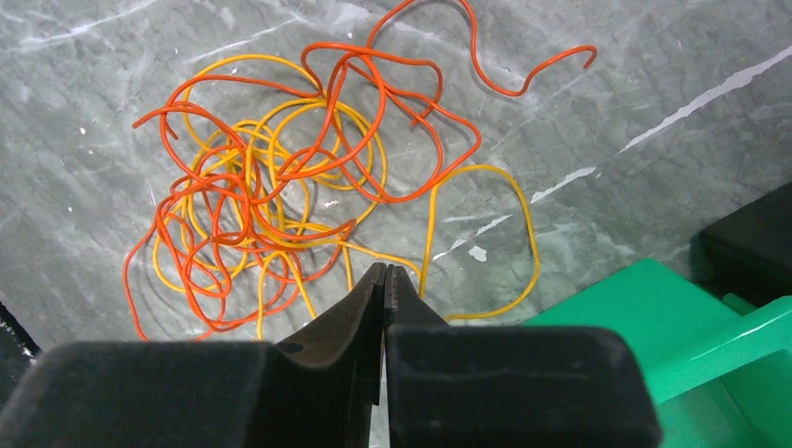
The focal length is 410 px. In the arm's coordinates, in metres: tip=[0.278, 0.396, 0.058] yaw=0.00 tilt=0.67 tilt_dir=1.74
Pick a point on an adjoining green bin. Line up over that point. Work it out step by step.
Adjoining green bin: pixel (714, 355)
Spot straight below the gripper: (405, 240)
Offset right in the picture ≈ 0.094 m
Offset up in the picture ≈ -0.009 m
Picture right, in the arm's axes = (cos(yaw), sin(yaw)) = (cos(0.00), sin(0.00)) = (1.000, 0.000)
Picture up, in the arm's axes = (-sin(yaw), cos(yaw)) = (0.000, 1.000)
Move = offset right * picture right + offset up * picture up = 0.094 * (1.000, 0.000) + (-0.009) * (0.000, 1.000) = (0.094, -0.009) m
Target = tip + move = (0.278, 0.396) + (0.094, -0.009) = (0.372, 0.387) m
Distance to move = sqrt(0.094^2 + (-0.009)^2) = 0.094 m
Already lined up (within 0.02 m)? 0.094 >= 0.02, so no
